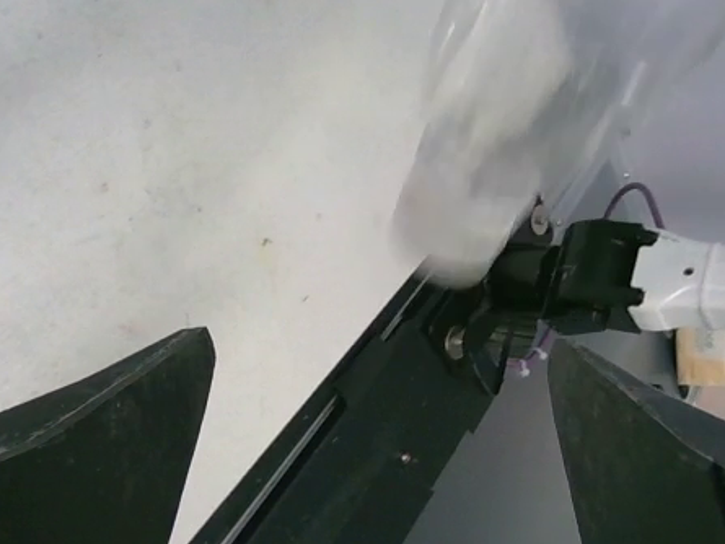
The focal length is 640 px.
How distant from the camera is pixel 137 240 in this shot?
356 mm

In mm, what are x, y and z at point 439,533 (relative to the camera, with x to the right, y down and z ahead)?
(67, 228, 554)

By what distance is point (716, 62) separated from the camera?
62.7cm

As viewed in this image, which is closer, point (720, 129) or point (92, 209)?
point (92, 209)

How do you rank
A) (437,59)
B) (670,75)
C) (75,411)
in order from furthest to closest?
1. (670,75)
2. (437,59)
3. (75,411)

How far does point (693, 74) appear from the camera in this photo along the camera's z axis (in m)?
0.649

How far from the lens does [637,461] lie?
9.1 centimetres

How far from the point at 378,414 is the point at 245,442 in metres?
0.118

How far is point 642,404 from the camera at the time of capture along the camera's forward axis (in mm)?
97

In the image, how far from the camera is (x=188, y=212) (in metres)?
0.376

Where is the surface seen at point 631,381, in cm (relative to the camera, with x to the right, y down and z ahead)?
(4.7, 1.9, 11.0)

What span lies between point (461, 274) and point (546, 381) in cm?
19.6

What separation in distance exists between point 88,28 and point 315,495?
324 mm

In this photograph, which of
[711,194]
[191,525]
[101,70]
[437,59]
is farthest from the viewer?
[711,194]

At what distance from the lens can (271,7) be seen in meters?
0.405

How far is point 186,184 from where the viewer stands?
0.374m

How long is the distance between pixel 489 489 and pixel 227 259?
36.0cm

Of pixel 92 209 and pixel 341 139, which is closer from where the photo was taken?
pixel 92 209

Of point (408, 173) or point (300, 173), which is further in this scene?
point (408, 173)

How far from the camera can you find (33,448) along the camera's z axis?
0.271 ft

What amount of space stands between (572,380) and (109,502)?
87 millimetres

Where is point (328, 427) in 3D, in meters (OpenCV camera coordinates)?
(-0.024, 0.111, 0.461)

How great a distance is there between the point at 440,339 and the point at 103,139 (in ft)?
0.981
